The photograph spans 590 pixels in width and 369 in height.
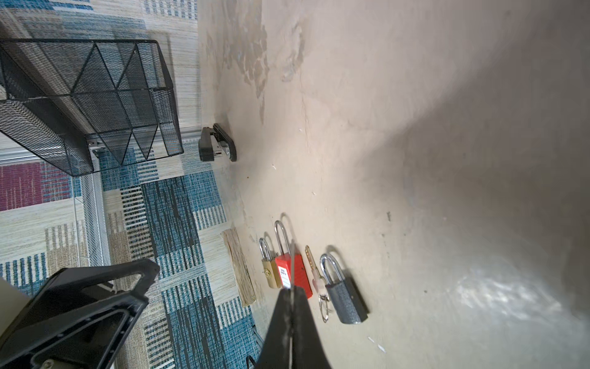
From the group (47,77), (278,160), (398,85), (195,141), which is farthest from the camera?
(195,141)

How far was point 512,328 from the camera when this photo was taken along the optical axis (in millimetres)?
80

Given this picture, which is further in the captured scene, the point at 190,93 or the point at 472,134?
the point at 190,93

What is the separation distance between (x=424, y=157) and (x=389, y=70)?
0.04 meters

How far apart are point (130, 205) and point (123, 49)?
466 mm

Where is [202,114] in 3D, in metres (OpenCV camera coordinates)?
(-0.298, -0.210, 0.691)

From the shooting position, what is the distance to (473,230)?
8.5cm

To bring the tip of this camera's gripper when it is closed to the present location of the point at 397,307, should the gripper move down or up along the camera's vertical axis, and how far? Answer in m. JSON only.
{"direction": "down", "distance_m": 0.023}

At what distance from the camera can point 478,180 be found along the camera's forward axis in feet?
0.26

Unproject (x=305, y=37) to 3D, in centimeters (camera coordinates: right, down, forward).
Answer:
(1.0, -9.8, 14.9)

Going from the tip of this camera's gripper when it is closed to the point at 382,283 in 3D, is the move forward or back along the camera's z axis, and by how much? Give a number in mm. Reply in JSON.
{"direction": "forward", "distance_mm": 42}

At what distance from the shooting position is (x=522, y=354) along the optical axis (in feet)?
0.26

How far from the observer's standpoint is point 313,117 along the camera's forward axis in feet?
0.53

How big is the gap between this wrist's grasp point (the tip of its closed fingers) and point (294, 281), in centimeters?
14.8

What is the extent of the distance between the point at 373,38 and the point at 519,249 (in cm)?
10.3

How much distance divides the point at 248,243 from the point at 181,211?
16.58 inches

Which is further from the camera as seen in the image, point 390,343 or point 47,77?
point 47,77

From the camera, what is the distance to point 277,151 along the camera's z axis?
9.20 inches

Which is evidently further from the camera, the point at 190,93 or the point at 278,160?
the point at 190,93

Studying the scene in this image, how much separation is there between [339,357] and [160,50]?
0.65 metres

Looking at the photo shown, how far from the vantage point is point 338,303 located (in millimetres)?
166

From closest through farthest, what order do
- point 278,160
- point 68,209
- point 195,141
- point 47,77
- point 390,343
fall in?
point 390,343 < point 278,160 < point 47,77 < point 68,209 < point 195,141

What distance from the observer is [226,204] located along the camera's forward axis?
0.67 meters

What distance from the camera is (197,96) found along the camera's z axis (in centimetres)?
70.0

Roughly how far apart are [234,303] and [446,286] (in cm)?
78.3

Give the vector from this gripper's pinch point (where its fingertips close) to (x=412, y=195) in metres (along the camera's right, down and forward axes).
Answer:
(0.062, -0.044, 0.010)

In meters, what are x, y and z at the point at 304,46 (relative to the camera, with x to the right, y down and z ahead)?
(0.010, -0.093, 0.153)
